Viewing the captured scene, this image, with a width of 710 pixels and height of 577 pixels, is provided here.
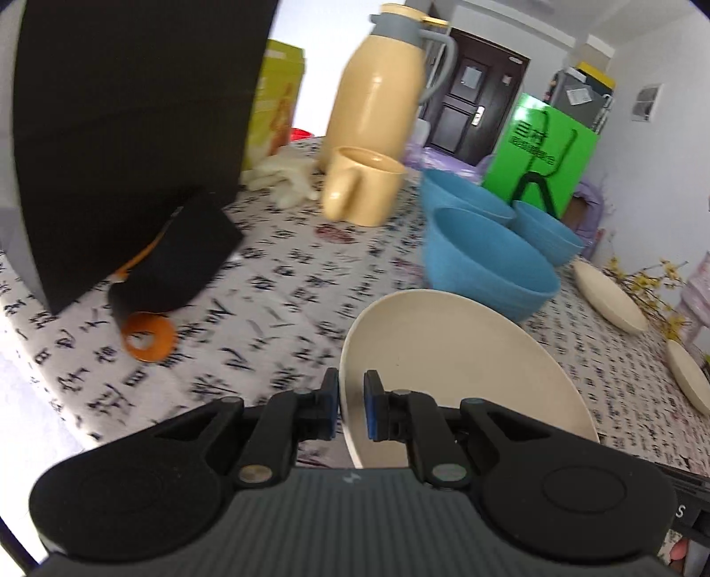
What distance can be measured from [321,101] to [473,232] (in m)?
2.77

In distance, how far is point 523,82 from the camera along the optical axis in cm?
340.2

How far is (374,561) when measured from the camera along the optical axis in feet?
0.12

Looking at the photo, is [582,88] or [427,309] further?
[582,88]

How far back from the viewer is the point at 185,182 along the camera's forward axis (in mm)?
262

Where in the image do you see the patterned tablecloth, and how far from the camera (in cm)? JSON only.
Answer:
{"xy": [266, 311], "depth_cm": 24.4}

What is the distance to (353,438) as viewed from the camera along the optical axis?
0.13 metres

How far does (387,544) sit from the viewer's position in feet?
0.13

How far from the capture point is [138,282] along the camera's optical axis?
216 mm

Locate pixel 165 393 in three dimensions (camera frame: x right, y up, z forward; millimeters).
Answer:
(-110, -56, 165)

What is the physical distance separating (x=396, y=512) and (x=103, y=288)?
0.847 ft

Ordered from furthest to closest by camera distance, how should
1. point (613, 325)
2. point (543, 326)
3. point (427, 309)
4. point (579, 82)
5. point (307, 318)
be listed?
1. point (579, 82)
2. point (613, 325)
3. point (543, 326)
4. point (307, 318)
5. point (427, 309)

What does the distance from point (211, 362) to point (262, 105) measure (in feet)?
1.12

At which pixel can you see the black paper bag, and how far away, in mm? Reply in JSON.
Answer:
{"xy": [124, 132], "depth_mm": 170}

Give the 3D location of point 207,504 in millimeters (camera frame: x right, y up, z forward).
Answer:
(-26, -37, 46)

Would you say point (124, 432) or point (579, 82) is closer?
point (124, 432)

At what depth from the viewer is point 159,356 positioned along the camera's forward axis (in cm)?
18.1

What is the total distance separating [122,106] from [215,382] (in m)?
0.20

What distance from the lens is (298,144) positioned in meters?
0.64
